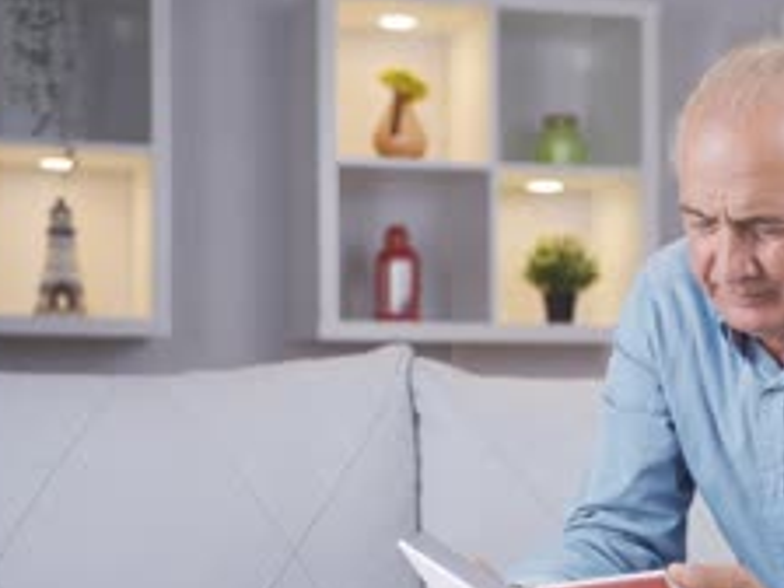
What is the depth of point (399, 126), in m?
4.119
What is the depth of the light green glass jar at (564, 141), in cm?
420.3
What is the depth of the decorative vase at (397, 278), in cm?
409.0
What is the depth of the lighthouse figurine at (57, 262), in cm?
385.7
